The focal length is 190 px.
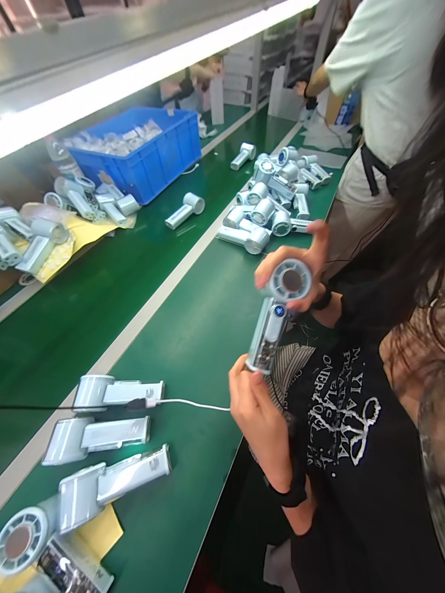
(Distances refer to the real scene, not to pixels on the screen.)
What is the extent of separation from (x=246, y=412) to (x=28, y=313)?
0.705 m

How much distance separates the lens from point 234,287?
53.1 centimetres

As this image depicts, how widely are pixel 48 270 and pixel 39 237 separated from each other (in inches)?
3.48

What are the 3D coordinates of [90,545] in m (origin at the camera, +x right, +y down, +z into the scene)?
(-0.191, 0.359, 0.272)

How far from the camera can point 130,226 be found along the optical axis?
2.211 ft

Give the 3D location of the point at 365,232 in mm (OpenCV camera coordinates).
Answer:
(647, -290, 855)

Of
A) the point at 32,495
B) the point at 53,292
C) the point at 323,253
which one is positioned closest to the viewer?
the point at 323,253

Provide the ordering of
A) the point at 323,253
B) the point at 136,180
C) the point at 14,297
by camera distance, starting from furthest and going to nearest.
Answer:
the point at 136,180, the point at 14,297, the point at 323,253

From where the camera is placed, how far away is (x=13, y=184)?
0.651 meters

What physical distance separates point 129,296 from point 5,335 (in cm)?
34.3

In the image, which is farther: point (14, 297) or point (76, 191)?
point (76, 191)

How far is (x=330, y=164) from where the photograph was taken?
0.837 m

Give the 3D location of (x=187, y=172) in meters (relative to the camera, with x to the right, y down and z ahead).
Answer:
(-0.166, -0.586, 0.892)

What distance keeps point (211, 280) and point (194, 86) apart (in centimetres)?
126.1

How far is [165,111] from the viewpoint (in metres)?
0.852

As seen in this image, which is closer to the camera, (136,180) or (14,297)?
(14,297)

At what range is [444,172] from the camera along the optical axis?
64.6 cm

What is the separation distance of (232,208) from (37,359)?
79.4 cm

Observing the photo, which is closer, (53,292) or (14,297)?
(14,297)

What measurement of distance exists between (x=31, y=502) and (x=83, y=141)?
1.043 meters

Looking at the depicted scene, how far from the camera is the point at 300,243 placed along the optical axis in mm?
625

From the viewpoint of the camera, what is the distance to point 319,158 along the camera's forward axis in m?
0.818

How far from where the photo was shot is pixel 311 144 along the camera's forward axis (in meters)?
0.938
